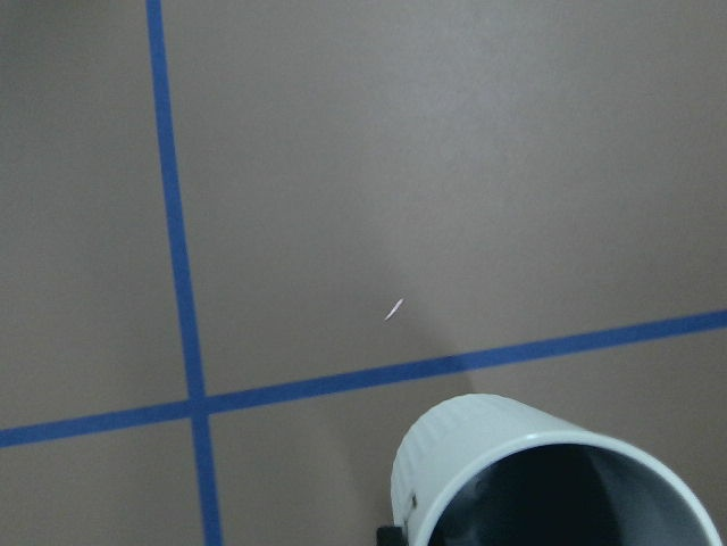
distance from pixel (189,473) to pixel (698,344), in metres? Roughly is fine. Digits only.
0.29
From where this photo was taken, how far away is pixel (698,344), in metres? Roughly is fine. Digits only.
0.29
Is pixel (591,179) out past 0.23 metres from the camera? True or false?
True.
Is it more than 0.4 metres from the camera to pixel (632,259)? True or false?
False.
